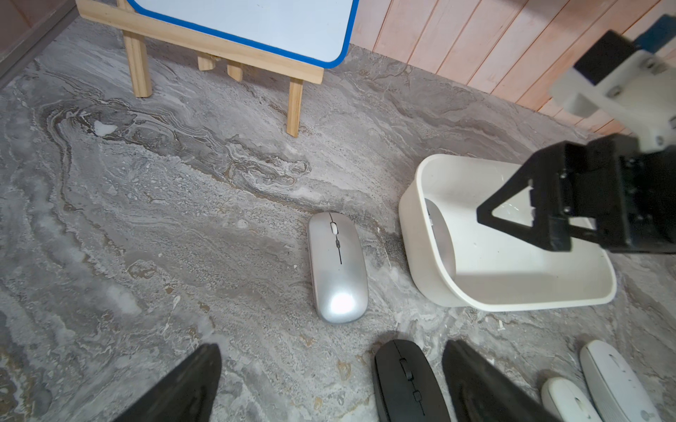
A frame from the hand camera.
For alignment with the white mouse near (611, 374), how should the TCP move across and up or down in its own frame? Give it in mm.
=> right by 342 mm, down by 204 mm
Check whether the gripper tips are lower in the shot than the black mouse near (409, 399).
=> no
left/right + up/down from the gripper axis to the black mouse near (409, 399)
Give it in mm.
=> right by 64 mm, down by 128 mm
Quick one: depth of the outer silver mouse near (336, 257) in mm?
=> around 234 mm
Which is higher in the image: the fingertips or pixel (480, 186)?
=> pixel (480, 186)
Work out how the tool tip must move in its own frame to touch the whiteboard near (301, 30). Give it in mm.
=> left by 30 mm, up by 135 mm, forward by 222 mm
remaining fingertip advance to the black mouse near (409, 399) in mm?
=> around 49 mm
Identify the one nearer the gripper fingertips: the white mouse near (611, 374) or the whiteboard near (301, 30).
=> the whiteboard
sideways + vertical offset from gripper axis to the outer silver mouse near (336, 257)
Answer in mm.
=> right by 4 mm, down by 52 mm
